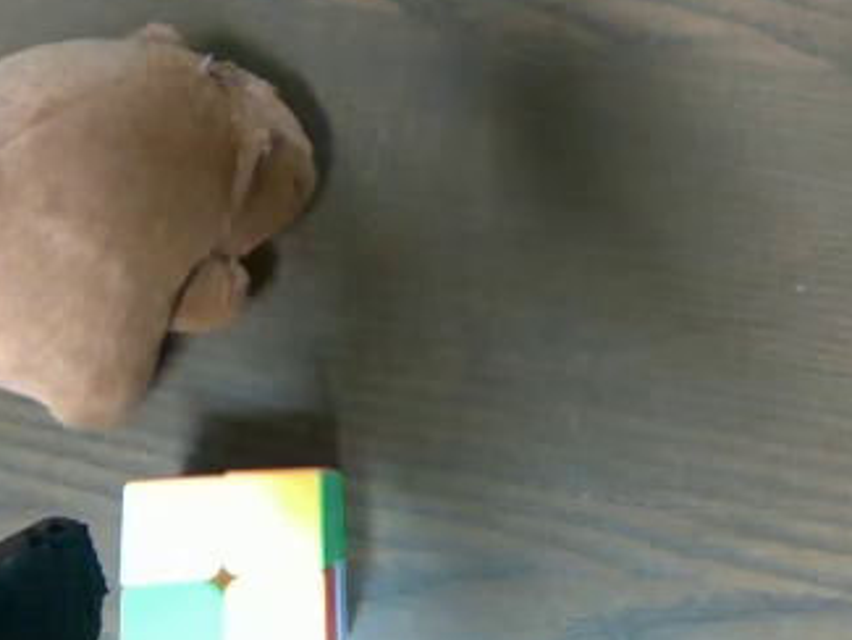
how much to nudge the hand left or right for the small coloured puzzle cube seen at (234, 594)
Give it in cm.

left: 6.1 centimetres

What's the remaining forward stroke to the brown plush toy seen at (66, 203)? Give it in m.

0.111 metres

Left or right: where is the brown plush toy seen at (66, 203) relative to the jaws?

left

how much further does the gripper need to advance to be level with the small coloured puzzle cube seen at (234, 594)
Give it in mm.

78 millimetres

